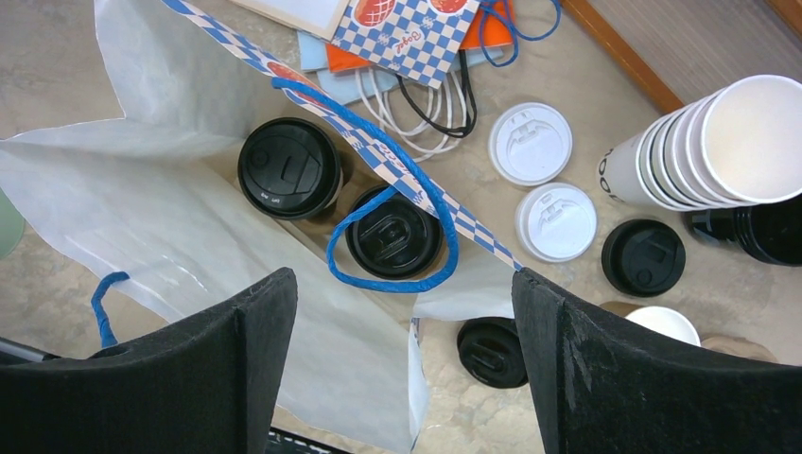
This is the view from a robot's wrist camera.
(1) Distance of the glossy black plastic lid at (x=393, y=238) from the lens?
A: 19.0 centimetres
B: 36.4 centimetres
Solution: B
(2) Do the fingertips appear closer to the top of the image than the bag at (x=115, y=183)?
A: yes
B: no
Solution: B
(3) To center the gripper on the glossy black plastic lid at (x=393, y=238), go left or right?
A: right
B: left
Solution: B
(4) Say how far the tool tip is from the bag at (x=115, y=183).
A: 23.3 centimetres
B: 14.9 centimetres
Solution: A
